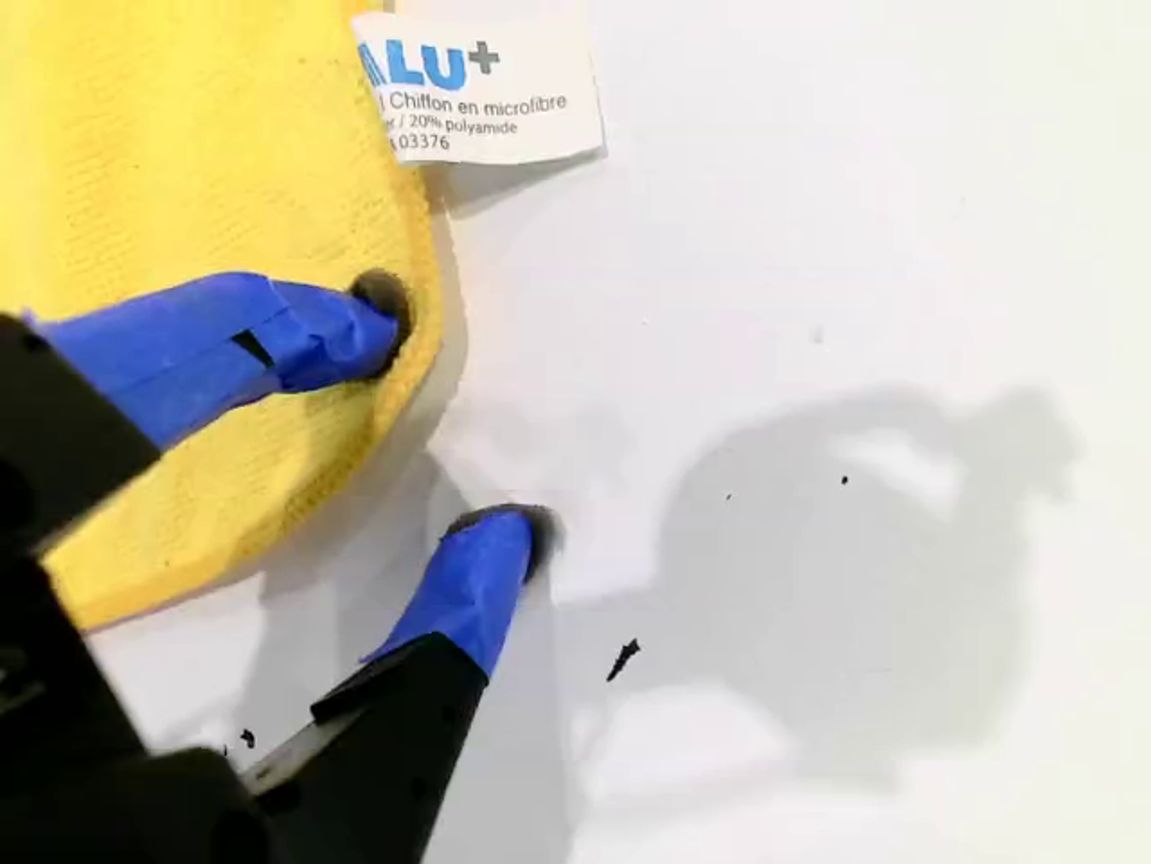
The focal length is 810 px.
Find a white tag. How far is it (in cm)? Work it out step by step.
Position in the image: (477, 92)
Edge pixels: (371, 89), (597, 89)
Size in pixels = 597 − 371 = 226 px
Real size ≈ 4.0 cm
Depth = focal length × real size / size in pixels = 810 × 4.0 / 226 = 14.3 cm
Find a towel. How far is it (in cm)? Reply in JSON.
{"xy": [182, 162], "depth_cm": 16.5}
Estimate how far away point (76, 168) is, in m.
0.170
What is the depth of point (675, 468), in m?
0.144
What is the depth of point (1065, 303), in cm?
12.5
